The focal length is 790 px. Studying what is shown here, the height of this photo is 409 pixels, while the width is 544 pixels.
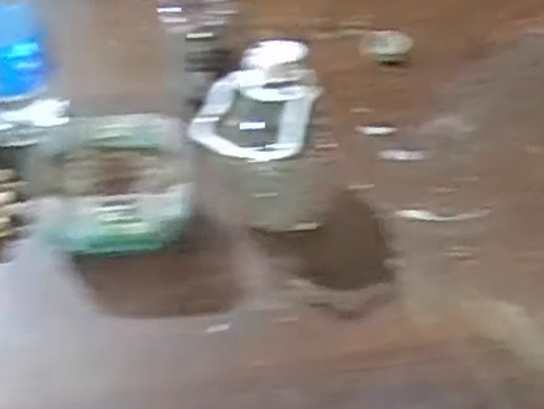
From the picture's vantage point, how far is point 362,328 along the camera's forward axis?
52.9 cm

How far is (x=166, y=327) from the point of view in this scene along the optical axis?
1.738ft

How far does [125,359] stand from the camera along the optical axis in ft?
1.697

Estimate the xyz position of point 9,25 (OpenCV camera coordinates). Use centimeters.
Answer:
(-18.3, -12.5, 54.6)

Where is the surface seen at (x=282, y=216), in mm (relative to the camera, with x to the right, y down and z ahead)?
(7, 8, 548)

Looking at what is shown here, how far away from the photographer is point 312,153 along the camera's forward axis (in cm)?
54.0

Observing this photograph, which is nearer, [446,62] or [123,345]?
[123,345]

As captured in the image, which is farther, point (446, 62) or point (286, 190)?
point (446, 62)

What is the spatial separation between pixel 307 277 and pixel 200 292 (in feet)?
0.246

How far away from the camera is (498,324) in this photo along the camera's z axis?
54.4 cm

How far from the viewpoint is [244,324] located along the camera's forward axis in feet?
1.752

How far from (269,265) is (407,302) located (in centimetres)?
9.9

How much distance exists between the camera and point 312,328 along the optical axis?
0.530 m

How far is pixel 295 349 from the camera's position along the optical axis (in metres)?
0.525

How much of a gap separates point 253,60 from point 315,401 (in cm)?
22.6

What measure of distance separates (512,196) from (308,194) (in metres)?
0.178

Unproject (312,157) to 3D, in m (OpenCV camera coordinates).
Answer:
(0.027, -0.032, 0.540)

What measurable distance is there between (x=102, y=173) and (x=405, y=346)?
240 mm

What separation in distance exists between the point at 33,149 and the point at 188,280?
14.2 centimetres

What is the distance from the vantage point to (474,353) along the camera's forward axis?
1.735ft
